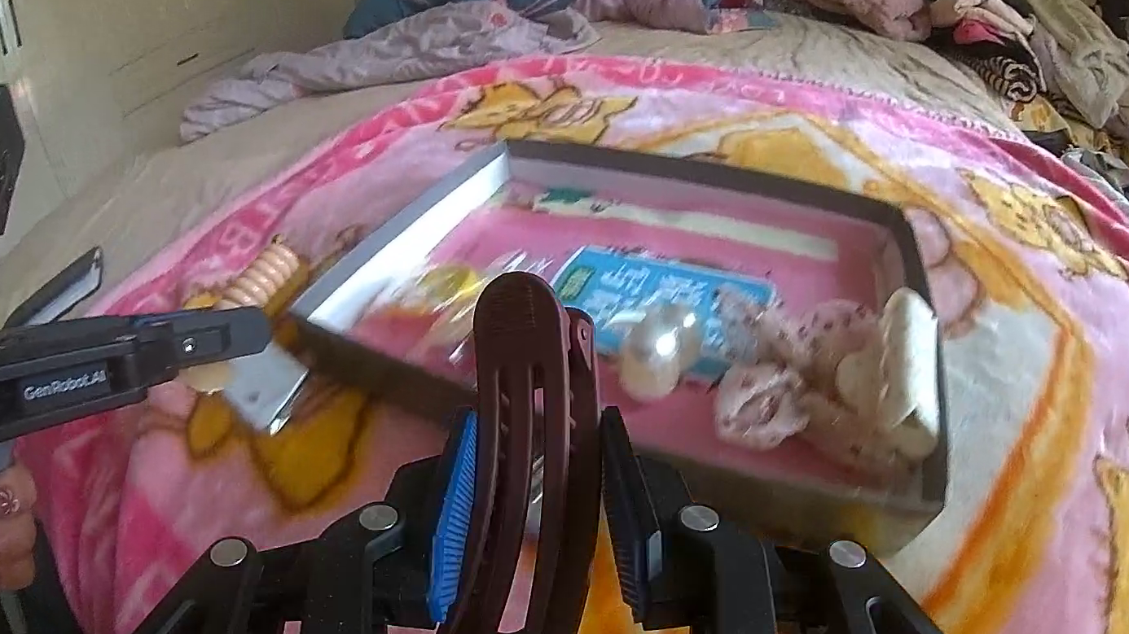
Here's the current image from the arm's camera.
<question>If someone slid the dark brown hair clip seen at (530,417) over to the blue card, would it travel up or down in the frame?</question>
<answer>up</answer>
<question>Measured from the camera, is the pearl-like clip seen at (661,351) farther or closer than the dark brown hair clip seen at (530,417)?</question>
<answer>farther</answer>
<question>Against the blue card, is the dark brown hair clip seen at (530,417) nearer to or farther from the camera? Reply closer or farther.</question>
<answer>closer</answer>
